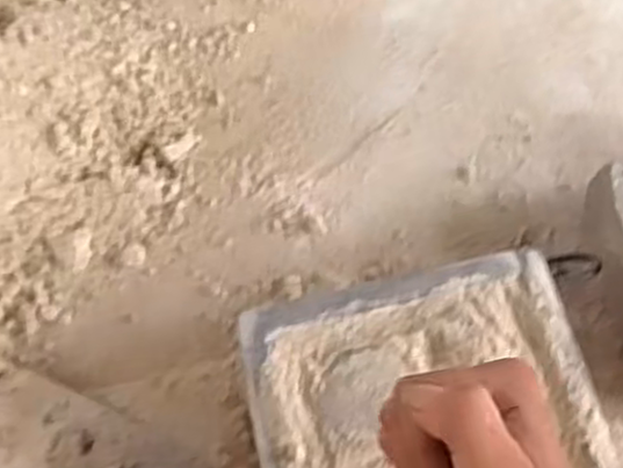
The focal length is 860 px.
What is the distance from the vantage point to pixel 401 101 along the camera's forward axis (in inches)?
34.13

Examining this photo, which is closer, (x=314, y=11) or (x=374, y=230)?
(x=374, y=230)

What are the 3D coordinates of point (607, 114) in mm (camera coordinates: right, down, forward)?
(300, -121, 842)

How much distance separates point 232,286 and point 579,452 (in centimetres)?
34.0

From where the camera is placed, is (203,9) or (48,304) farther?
(203,9)

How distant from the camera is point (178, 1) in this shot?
97.0 cm

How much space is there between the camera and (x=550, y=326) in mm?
628

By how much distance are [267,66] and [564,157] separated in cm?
33.1

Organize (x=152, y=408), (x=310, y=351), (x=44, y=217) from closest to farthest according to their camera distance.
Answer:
(x=310, y=351) < (x=152, y=408) < (x=44, y=217)

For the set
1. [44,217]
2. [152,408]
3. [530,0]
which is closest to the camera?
[152,408]

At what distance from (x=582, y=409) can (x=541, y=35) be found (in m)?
0.438

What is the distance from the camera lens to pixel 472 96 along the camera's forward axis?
85.9cm

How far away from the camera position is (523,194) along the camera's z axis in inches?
31.92

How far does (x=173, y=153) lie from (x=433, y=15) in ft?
1.027

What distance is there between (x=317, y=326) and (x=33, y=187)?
32.5 centimetres

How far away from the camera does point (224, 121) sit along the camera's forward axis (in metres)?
0.891

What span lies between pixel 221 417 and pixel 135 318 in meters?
0.127

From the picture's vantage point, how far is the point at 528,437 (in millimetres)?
329

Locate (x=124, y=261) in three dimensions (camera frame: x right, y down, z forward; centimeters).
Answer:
(-16.8, 2.4, 80.9)

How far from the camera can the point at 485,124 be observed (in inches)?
33.15

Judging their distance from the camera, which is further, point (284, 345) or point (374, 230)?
point (374, 230)

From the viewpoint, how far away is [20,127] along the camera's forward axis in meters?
0.825

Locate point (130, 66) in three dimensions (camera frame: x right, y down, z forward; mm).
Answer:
(-187, -175, 912)
